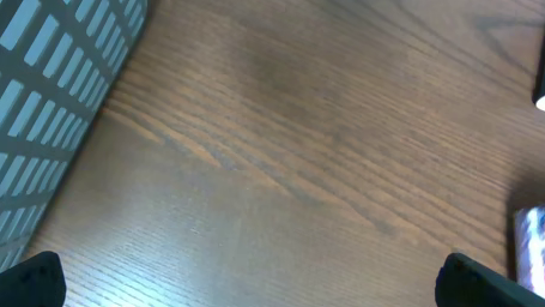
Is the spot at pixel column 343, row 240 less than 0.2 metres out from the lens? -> Nope.
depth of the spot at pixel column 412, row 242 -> About 394 millimetres.
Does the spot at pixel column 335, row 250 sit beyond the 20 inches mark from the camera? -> Nope.
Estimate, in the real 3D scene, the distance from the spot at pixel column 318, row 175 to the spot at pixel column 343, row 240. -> About 67 millimetres.
